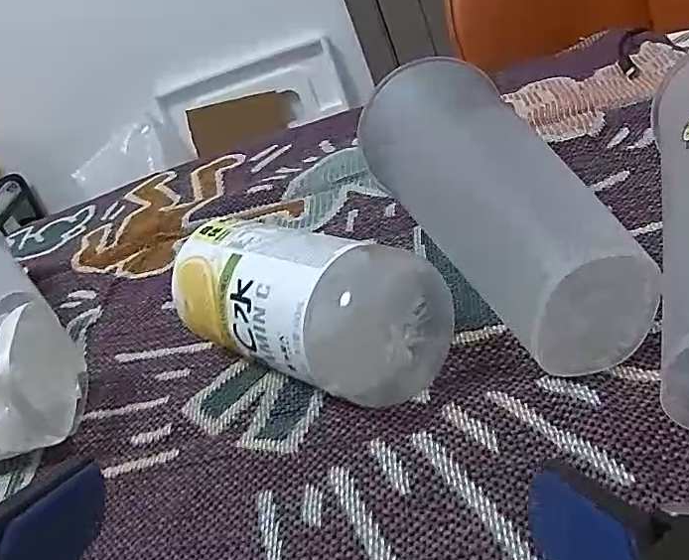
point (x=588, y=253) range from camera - 242 millimetres
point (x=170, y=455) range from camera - 317 millimetres
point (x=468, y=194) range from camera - 307 millimetres
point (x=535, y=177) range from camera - 289 millimetres
